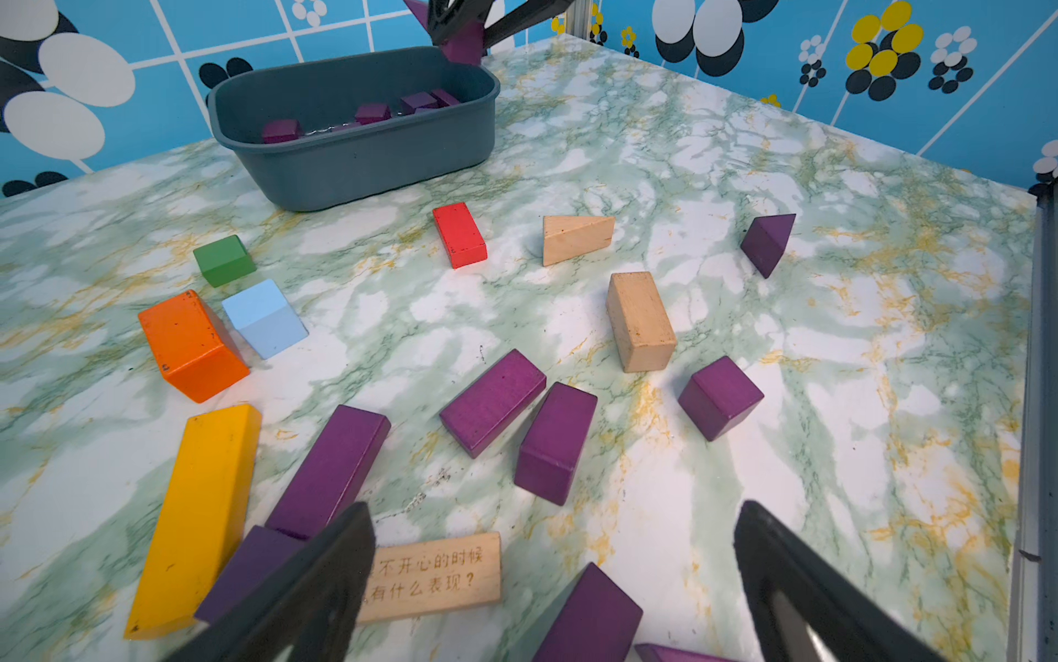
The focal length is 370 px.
Prompt: Which side of the image has the light blue block at (262, 315) in it, right or left? Answer in JSON.
Response: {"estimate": "left"}

Prompt: If the light blue block at (262, 315) slid into the purple bar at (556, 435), which way would the purple bar get knocked from the camera's view, right or left? Answer in JSON.
Response: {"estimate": "right"}

Prompt: Going from the bottom of the image toward the top, which do you get to later: the purple bar or the light blue block at (262, 315)? Answer in JSON.
Response: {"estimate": "the light blue block"}

Prompt: If the orange block at (196, 354) is handed over to where the purple bar sits, which way does it travel in the image, left or right? Answer in JSON.
Response: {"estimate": "right"}

Prompt: Of the two sideways gaps around the orange block at (196, 354), is the gap to the left border the smaller one? Answer in JSON.
Response: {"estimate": "yes"}

